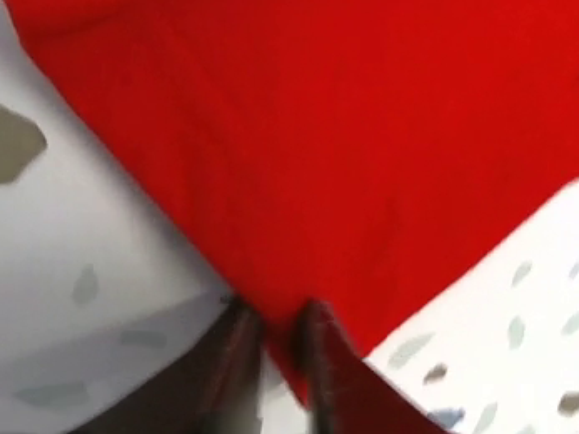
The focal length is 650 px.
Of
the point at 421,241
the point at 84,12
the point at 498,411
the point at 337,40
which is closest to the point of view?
the point at 84,12

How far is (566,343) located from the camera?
0.686 feet

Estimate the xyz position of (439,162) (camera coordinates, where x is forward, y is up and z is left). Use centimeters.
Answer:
(15.9, 1.3, -3.7)

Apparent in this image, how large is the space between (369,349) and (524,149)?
0.067m

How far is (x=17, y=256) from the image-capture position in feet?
0.418

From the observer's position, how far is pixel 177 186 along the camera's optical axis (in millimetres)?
132

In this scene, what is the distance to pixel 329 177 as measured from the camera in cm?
14.7

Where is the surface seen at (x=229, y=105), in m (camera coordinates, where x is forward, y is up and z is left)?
(0.133, 0.023, 0.012)

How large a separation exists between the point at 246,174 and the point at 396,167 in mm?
39

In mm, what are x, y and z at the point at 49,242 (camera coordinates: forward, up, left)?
(129, -5, 47)

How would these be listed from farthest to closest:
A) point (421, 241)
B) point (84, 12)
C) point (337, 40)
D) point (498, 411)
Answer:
point (498, 411), point (421, 241), point (337, 40), point (84, 12)

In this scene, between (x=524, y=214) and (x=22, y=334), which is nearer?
(x=22, y=334)

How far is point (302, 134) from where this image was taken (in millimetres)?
142

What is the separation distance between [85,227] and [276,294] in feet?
0.144

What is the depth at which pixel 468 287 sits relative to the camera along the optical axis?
183 millimetres

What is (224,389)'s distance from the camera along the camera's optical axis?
0.302 feet

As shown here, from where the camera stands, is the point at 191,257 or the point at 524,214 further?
the point at 524,214

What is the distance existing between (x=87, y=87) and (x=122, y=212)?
2.7 centimetres

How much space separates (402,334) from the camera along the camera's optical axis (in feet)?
0.580

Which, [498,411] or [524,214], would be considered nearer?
[524,214]

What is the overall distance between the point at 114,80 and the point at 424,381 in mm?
120

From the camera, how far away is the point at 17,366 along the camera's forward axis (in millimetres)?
134

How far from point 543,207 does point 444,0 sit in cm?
7.1
